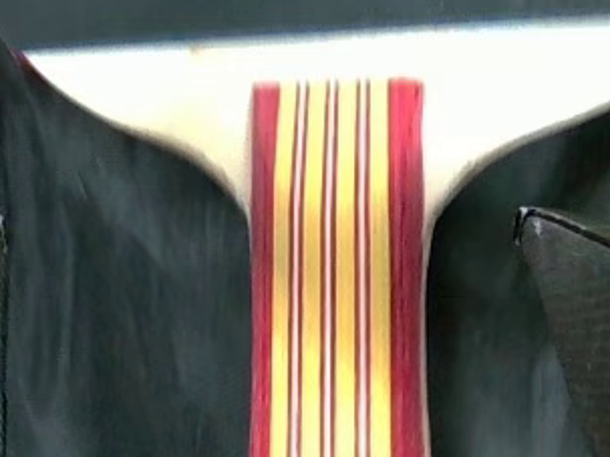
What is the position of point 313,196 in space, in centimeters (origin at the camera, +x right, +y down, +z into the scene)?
(0.1, -0.5, 12.9)

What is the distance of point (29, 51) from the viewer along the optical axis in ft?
0.46

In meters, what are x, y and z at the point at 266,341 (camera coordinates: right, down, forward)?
(-0.006, 0.018, 0.130)

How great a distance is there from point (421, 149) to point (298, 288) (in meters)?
0.03

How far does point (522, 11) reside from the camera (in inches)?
5.28

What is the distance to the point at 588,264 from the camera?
3.83 inches

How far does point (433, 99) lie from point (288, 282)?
38 millimetres

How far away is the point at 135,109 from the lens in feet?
0.46

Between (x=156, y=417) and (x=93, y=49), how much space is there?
6.7cm

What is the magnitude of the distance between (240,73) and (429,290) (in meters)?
0.05

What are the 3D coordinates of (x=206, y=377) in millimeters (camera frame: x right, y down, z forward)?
(-17, 26, 138)

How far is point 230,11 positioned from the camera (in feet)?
0.46

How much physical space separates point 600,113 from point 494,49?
0.02m

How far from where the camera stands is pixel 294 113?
0.13m

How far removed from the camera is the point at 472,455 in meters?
0.14

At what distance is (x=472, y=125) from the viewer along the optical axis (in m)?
0.13

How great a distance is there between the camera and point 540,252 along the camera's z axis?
0.357 feet

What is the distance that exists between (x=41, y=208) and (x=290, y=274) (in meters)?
0.05
